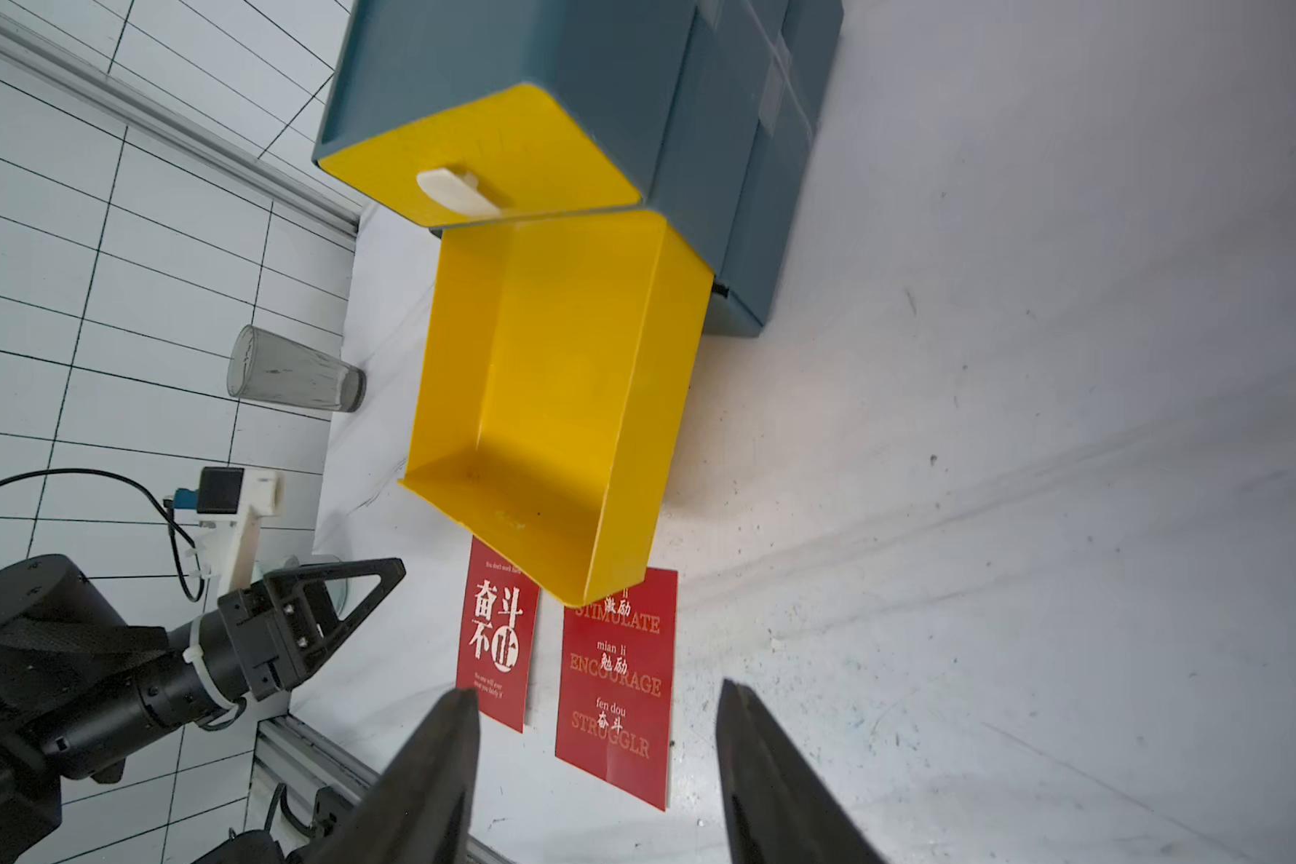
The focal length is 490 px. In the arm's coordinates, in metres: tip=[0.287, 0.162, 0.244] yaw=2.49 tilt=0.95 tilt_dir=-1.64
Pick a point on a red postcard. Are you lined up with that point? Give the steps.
Red postcard: at (620, 632)
Going straight down, the gripper lands at: (847, 638)
Error right in the image ~ -0.153 m
Error up in the image ~ -0.004 m
Image right, in the arm's axes = (cos(yaw), sin(yaw)) = (cos(2.49), sin(2.49)) = (-0.795, 0.606)
Image up, in the arm's axes = (-sin(yaw), cos(yaw)) = (-0.606, -0.795)
Move = error right * image right + error up * image up = -0.153 * (-0.795, 0.606) + (-0.004) * (-0.606, -0.795) = (0.124, -0.090) m
Goal = tip + move = (0.287, 0.162) + (0.124, -0.090) = (0.411, 0.072) m
Distance to move = sqrt(0.124**2 + (-0.090)**2) = 0.153 m
Lined up (within 0.02 m)? 0.153 >= 0.02, so no
